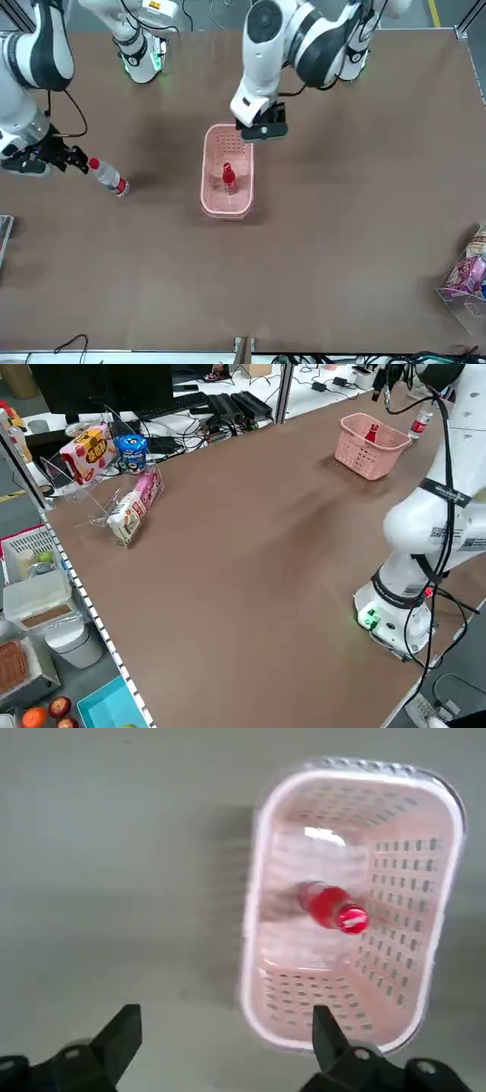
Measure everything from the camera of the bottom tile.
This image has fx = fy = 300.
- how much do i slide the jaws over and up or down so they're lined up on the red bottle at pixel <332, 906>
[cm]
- Approximately 9.6 cm right and 3.9 cm up.
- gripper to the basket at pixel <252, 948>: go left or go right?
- The basket at pixel <252, 948>? right.
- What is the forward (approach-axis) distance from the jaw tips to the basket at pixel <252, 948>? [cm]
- The basket at pixel <252, 948>: 14.8 cm.
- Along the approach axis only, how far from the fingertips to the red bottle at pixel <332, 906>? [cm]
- Something like 15.6 cm.
